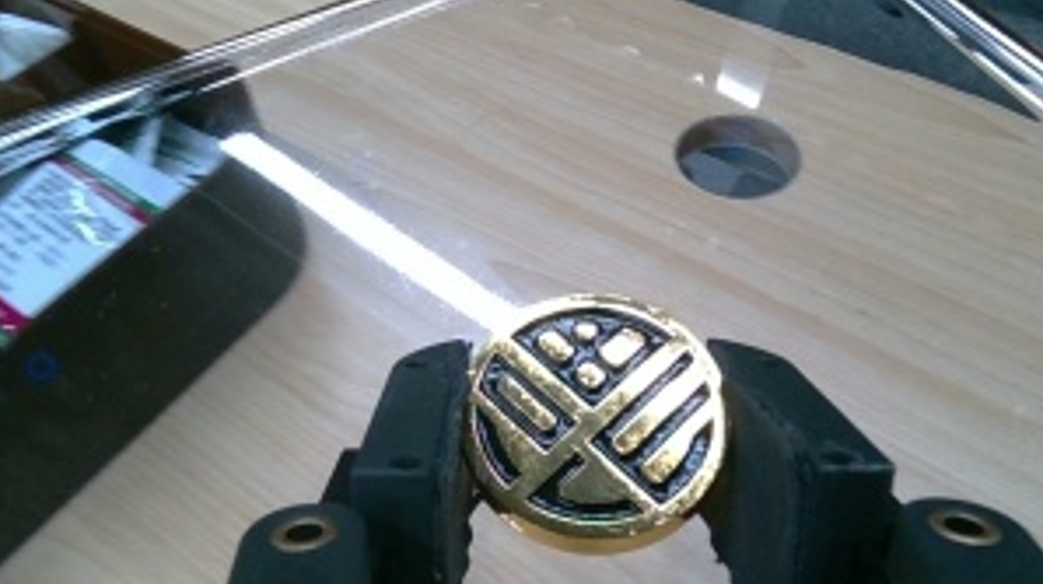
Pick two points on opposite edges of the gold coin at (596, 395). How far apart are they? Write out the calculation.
True size ~ 3.1 cm
Edges: (596, 295), (596, 540)
Size in pixels = 540 - 295 = 245 px
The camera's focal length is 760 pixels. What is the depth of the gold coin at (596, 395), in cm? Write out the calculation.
Distance = focal length * true size / size in pixels = 760 * 3.1 / 245 = 9.6 cm
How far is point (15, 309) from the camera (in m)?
0.227
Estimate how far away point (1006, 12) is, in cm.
138.3
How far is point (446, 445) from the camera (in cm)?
7.7
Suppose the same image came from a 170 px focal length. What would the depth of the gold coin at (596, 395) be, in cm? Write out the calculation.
Distance = focal length * true size / size in pixels = 170 * 3.1 / 245 = 2.2 cm
